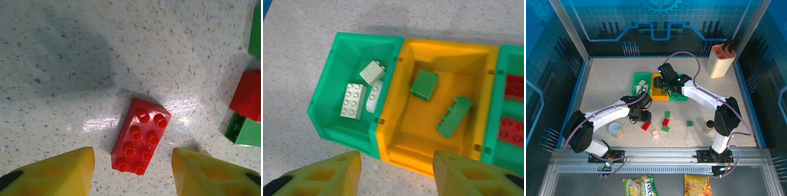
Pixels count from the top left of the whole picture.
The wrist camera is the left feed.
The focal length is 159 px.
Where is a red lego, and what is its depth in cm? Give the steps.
Location: (140, 141)
Opposite edges: (126, 171), (153, 103)
Span in pixels = sqrt((153 - 126)**2 + (171 - 103)**2) = 73 px
Real span ~ 6.2 cm
Distance from the camera = focal length * real span / span in pixels = 159 * 6.2 / 73 = 13.5 cm
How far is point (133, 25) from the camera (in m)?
0.12
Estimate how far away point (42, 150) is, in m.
0.14
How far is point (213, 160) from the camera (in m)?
0.07
